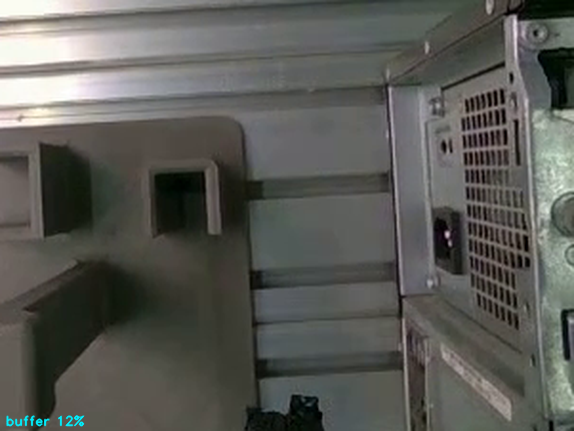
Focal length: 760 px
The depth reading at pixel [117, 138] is 33.1 centimeters.
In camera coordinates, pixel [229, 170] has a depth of 33.5 centimeters.
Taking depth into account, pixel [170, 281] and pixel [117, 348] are 3.8 centimeters apart.
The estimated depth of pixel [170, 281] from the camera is 33.5 centimeters.
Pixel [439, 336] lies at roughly 27.1 centimeters from the camera.
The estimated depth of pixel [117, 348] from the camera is 33.6 centimeters.
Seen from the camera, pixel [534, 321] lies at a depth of 17.5 centimeters.
